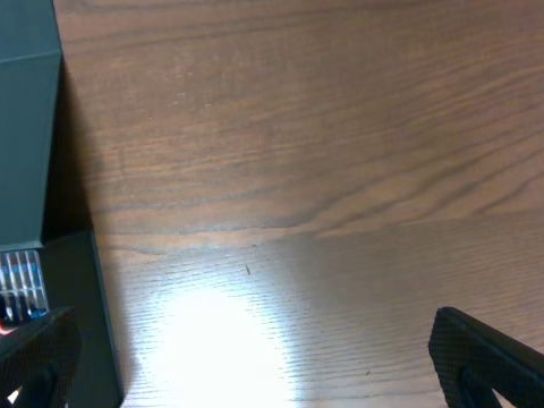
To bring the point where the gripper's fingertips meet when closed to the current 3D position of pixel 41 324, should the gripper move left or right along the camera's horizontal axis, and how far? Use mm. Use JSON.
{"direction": "left", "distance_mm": 45}

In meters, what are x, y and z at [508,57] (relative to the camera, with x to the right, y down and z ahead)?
(0.204, -0.127, 0.326)

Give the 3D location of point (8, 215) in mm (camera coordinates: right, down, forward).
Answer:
(-205, 9, 273)

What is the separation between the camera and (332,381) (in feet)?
1.182

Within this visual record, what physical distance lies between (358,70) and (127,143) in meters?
0.220

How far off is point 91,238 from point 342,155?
0.249 meters

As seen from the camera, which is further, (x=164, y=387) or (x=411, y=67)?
(x=164, y=387)

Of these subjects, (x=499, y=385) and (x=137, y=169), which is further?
(x=137, y=169)

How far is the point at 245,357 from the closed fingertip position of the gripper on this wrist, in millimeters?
289

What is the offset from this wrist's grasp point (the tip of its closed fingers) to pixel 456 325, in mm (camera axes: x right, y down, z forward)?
(48, -6, -8)

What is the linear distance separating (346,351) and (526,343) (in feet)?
0.544

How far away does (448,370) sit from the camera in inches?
3.54

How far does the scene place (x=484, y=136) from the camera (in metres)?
0.333

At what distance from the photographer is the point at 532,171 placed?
336 millimetres

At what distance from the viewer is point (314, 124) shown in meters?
0.334

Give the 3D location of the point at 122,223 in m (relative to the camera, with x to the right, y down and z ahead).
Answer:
(-0.143, 0.019, 0.346)

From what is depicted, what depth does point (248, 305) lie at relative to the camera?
13.90 inches

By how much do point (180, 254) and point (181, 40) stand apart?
7.77 inches

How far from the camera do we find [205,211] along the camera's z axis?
1.127 feet

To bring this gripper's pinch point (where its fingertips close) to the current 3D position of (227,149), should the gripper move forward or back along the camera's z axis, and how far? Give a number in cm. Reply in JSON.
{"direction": "forward", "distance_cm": 24.2}

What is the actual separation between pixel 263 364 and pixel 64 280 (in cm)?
19.9

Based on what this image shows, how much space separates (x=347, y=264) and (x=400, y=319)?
0.073 m

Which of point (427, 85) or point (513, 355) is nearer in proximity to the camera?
point (513, 355)

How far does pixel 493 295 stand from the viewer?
0.348 metres

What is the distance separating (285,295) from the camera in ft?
1.153
